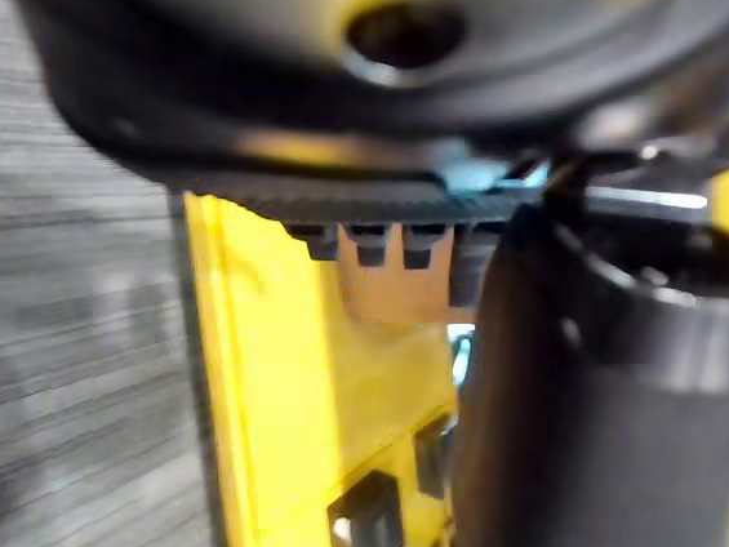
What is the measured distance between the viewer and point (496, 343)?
0.06m

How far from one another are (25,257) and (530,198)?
2.260 ft

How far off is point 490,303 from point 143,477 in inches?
29.01

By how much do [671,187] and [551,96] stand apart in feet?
0.07

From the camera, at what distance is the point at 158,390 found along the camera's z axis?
2.131 feet

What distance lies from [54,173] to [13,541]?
0.49 m

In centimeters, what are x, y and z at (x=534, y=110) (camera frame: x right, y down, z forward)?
(2.2, -2.1, 4.8)

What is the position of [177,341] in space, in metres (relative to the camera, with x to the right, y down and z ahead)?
(-0.311, 0.115, 0.674)

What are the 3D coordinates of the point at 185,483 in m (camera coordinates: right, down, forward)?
(-0.295, 0.348, 0.659)

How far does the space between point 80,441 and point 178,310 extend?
0.22 m

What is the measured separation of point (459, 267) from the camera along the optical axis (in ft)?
0.47

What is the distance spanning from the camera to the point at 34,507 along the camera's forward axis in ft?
1.74

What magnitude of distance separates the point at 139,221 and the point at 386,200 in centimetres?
68.3

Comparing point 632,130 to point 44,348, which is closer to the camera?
point 632,130

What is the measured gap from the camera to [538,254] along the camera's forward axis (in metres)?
0.05

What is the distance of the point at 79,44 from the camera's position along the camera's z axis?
49mm

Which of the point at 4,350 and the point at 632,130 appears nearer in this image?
the point at 632,130

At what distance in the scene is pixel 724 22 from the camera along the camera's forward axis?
4.0 cm

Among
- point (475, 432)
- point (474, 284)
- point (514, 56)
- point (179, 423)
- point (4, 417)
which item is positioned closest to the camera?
point (514, 56)

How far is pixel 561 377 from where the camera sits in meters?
0.05

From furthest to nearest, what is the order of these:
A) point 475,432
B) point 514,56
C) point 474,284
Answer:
point 474,284, point 475,432, point 514,56

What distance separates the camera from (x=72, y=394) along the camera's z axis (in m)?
0.58

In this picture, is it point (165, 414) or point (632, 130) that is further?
point (165, 414)
